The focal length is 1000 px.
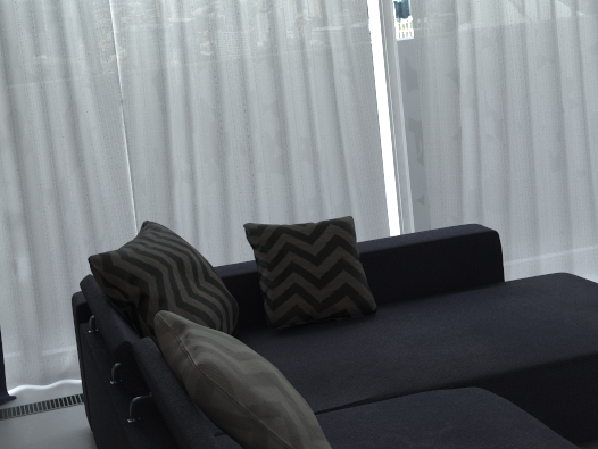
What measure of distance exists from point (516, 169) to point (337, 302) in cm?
148

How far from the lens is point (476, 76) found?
4451mm

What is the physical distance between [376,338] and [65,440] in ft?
3.88

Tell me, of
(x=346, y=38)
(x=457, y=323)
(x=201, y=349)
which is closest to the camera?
(x=201, y=349)

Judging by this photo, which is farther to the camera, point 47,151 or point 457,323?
point 47,151

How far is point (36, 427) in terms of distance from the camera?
12.2ft

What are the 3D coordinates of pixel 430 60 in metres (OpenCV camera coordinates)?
(0.58, -0.72, 4.42)

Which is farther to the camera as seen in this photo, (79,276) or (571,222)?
(571,222)

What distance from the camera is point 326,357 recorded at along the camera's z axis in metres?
3.18

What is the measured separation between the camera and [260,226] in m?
3.64

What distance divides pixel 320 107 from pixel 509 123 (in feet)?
2.87

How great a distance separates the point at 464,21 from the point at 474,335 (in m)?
1.68

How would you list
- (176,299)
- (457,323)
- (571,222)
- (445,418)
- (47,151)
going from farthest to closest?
(571,222) > (47,151) > (457,323) > (176,299) > (445,418)

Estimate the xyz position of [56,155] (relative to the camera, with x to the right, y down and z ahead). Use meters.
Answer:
(-0.98, -0.28, 3.98)

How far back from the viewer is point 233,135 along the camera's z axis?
13.9ft

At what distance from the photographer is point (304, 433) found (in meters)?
2.29

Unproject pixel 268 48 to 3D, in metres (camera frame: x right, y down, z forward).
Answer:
(-0.13, -0.74, 4.16)

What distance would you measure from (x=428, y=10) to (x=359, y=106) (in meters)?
0.52

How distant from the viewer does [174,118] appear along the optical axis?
4148 millimetres

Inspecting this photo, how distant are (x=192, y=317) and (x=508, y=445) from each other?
41.3 inches

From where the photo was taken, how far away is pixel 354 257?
3.63m

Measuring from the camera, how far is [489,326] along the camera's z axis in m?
3.36

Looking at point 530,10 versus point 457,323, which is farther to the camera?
point 530,10
